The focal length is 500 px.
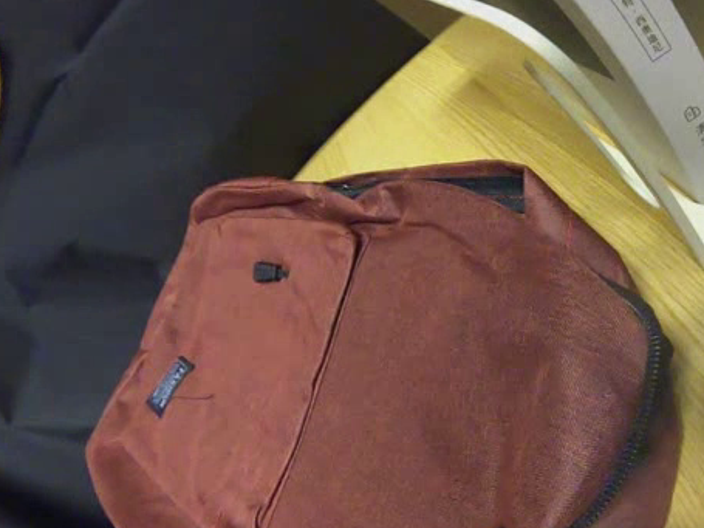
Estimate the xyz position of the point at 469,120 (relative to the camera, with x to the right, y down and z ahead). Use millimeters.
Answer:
(96, -148, 418)

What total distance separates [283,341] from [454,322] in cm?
11.8

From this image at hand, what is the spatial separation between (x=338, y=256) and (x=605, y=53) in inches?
7.11

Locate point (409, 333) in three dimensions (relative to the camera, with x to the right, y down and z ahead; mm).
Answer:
(25, 34, 212)

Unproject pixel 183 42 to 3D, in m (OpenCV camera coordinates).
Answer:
(-0.193, -0.265, 0.456)

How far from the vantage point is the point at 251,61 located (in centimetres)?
49.9

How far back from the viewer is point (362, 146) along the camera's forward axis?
0.543 metres

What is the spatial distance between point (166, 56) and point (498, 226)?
0.442 meters

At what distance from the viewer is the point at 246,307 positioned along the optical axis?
1.040 ft

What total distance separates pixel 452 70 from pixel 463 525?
48.3cm

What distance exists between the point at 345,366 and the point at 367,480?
2.52 inches

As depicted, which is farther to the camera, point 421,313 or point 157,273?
point 157,273

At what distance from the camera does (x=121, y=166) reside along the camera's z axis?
527 millimetres

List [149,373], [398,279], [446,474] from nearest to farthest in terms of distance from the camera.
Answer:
[446,474] < [398,279] < [149,373]

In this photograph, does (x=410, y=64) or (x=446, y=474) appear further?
(x=410, y=64)

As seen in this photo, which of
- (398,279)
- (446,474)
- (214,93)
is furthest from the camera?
(214,93)

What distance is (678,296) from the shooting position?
0.605ft

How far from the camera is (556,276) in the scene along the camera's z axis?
0.157 metres

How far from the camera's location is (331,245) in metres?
0.283

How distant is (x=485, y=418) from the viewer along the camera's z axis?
0.536 ft

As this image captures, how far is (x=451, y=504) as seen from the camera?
156 millimetres

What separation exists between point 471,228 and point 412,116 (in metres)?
0.326

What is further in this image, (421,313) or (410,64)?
(410,64)
